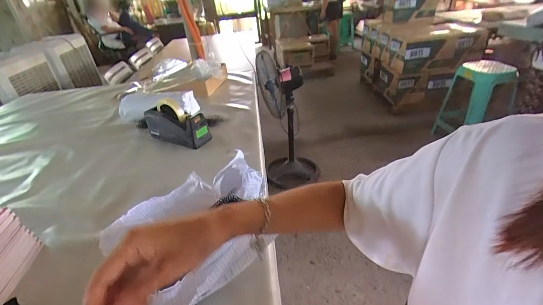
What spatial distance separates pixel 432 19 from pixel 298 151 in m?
1.33

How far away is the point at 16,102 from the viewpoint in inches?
49.82

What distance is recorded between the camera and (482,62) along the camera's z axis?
163.9cm

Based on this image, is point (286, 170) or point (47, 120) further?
point (286, 170)

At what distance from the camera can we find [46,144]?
35.43 inches

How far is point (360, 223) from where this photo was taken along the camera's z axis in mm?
358

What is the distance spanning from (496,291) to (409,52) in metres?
1.97

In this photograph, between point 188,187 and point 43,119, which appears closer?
point 188,187

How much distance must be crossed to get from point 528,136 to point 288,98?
1.46m

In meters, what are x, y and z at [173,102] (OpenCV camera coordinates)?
(-0.275, -0.140, 0.788)

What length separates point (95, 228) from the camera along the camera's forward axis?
607mm

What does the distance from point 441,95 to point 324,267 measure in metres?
1.48

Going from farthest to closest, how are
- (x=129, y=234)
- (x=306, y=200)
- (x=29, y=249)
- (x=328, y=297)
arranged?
(x=328, y=297), (x=29, y=249), (x=306, y=200), (x=129, y=234)

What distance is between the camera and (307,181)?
153.8cm

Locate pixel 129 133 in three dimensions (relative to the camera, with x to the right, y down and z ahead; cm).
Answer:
(-46.6, -6.3, 91.9)

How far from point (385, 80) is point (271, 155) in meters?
1.05

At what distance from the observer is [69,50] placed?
6.141 ft

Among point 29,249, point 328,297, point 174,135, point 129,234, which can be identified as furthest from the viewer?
point 328,297

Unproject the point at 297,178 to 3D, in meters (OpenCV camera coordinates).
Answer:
(0.150, 0.152, 1.603)

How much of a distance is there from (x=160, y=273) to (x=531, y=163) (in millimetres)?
295

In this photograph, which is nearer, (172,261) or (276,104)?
(172,261)

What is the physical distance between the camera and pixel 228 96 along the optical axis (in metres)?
1.09

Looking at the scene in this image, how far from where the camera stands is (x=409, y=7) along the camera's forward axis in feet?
6.49
